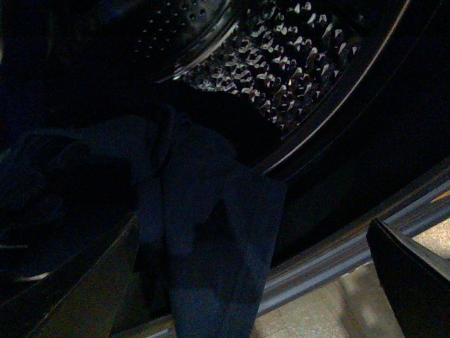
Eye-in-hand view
Q1. For the clothes seen at (204, 233), give the up-or-down offset from the gripper's boresight in the wrist image. Measure in mm.
A1. 80 mm down

Q2. Which direction and how far sideways to align the fingertips with the clothes seen at (204, 233) in mm?
A2. 25 mm left

Q3. How far forward until the jaws are level with the perforated drum seen at (281, 63) in mm?
A3. 373 mm

Q4. Could you tell me how far to the left or right the perforated drum seen at (281, 63) is from the fingers in mm?
A4. 77 mm right

Q5. Forward distance along the approach axis, fingertips to the clothes seen at (204, 233) in mm?
A5. 83 mm

